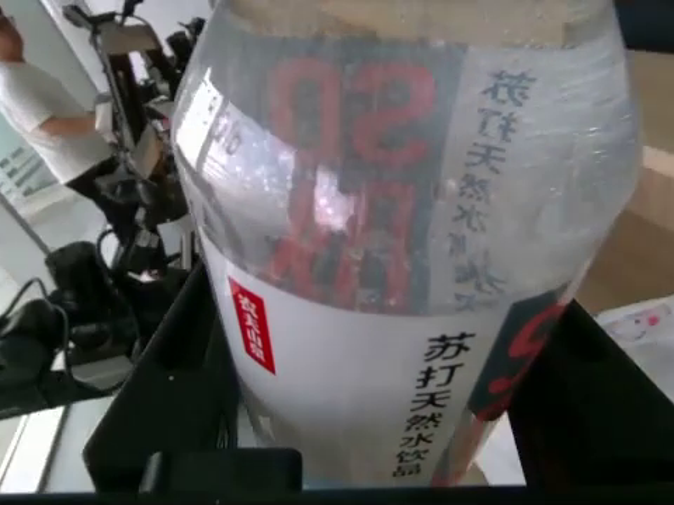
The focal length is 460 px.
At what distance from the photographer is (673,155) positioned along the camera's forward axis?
494 mm

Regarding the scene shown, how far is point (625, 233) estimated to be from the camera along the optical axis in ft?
2.590

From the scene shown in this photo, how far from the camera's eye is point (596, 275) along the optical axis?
739mm

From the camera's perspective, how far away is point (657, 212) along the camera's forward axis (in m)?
0.752
